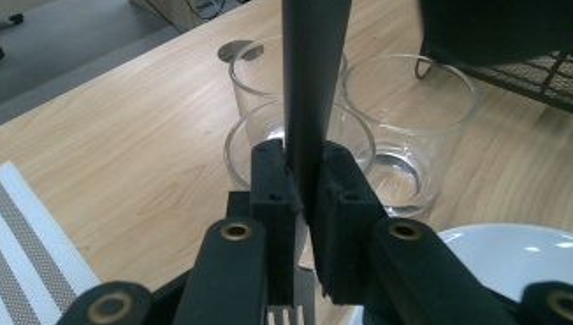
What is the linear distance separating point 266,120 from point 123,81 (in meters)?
0.230

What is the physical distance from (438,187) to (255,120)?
126mm

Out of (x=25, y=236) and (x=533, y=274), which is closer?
(x=533, y=274)

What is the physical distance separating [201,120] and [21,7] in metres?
1.226

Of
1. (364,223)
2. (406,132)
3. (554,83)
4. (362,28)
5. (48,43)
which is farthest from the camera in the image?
(48,43)

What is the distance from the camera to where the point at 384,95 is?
0.840 feet

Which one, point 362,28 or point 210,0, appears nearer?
point 362,28

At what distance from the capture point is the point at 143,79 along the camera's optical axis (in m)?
0.378

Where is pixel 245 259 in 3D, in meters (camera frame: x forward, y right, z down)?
(0.065, -0.007, 0.016)

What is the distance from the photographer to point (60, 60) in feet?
4.989

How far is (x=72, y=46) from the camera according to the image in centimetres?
159.8

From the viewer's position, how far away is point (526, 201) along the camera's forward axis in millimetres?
267

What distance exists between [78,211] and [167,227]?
0.071 metres

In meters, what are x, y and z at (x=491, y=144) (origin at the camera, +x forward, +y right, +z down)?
(0.304, 0.157, -0.014)

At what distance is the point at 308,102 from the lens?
6.6 centimetres

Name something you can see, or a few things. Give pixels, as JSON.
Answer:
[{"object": "metal fork", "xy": [315, 44]}]

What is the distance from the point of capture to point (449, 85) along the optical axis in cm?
23.0

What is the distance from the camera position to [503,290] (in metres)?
0.218
